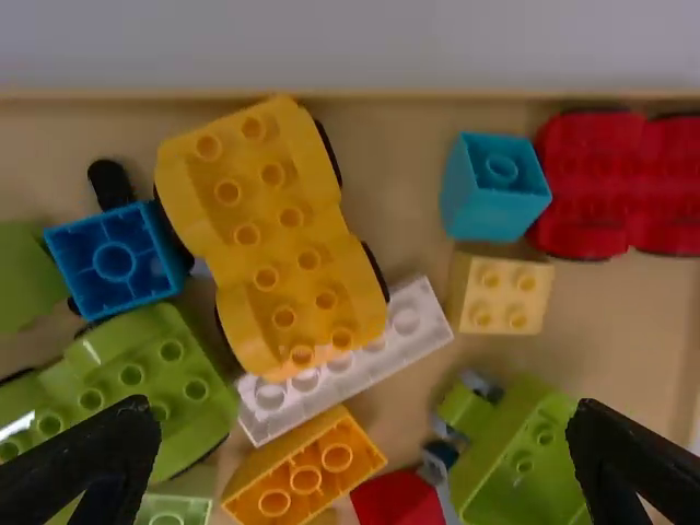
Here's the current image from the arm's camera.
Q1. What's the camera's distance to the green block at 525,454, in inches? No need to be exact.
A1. approximately 8 inches

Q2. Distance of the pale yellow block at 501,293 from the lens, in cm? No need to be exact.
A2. approximately 18 centimeters

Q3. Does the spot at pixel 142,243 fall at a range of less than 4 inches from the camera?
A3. no

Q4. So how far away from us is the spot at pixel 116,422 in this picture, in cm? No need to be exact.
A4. approximately 8 centimeters

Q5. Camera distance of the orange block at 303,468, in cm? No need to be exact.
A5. approximately 18 centimeters

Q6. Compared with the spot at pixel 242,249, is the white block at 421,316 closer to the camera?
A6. no

